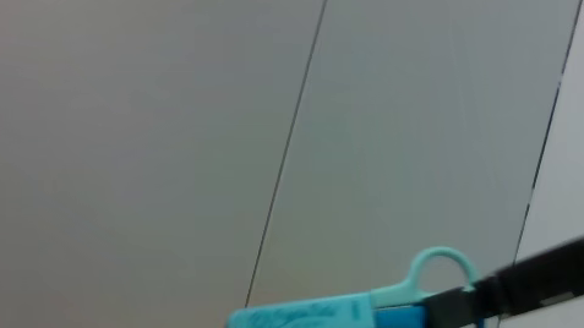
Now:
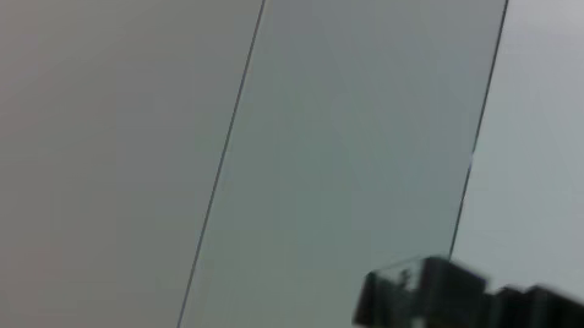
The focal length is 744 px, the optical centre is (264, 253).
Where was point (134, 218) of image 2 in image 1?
[225, 119]
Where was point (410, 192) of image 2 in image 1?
[494, 105]
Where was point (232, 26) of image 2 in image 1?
out of view
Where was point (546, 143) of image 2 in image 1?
out of view
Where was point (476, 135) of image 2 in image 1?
[565, 48]
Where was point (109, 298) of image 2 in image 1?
[205, 191]
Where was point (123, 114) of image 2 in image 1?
[214, 20]
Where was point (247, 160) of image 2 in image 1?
[330, 68]
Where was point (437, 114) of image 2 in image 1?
[523, 25]
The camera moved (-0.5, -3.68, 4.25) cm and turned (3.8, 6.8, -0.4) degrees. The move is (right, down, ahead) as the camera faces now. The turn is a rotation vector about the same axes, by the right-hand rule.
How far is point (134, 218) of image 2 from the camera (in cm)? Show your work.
In image 1: (225, 119)
Lens distortion: small
With the camera's turn undone = (225, 119) rotated by (-3.8, -6.8, 0.4) degrees = (137, 167)
Disparity in y = 167 - 218 = -51 px
Pixels from centre = 167 - 253 = -86 px
Depth = (focal length * move down - pixels from centre * move ahead) / disparity = (744 * (-3.68) - (-86) * 4.25) / (-51) = (-2737.92 - (-365.5)) / (-51) = -2372.42 / (-51) = 46.5 cm
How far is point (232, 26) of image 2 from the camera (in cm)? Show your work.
In image 1: out of view, so can't triangulate
Depth ≈ 52.6 cm
